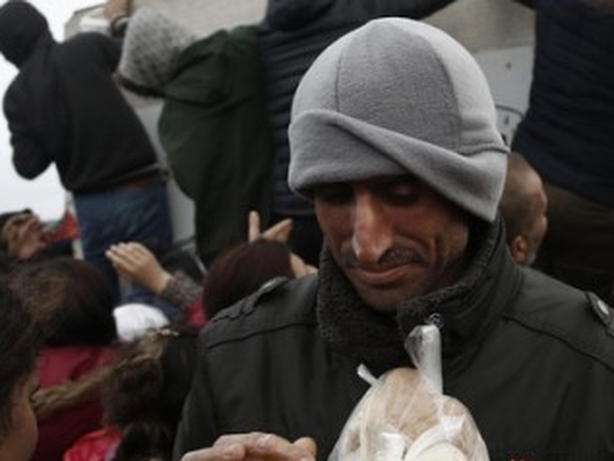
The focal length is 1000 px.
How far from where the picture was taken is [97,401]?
9.44 feet

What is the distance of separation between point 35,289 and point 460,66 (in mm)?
1960

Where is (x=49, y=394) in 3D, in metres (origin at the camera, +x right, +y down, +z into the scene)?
(-0.71, 0.45, 2.85)

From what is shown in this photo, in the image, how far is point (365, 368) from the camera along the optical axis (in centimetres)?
151

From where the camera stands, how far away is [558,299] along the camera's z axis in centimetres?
157

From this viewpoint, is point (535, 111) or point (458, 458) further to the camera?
point (535, 111)

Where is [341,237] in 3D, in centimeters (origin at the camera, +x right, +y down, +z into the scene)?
(5, 1, 154)

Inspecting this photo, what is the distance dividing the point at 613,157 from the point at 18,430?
224cm

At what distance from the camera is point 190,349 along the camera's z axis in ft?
8.30

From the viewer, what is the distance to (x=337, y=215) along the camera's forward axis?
1.54m

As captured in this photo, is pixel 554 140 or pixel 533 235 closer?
pixel 533 235

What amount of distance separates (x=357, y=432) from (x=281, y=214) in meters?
3.02

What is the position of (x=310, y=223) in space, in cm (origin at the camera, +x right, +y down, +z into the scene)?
(2, -3, 417)

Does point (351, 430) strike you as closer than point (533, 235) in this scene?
Yes

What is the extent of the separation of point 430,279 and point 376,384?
0.75ft

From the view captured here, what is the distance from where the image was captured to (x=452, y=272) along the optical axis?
1.58 m

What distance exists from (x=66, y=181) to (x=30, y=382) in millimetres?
3177

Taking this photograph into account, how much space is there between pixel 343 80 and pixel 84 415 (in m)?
1.70

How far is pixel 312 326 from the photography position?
5.34 feet

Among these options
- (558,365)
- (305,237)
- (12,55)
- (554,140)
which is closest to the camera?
(558,365)

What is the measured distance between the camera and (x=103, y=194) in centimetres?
484

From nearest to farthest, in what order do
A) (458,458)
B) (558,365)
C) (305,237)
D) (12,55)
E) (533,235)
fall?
(458,458)
(558,365)
(533,235)
(305,237)
(12,55)

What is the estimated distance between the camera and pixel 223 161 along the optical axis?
4.35m
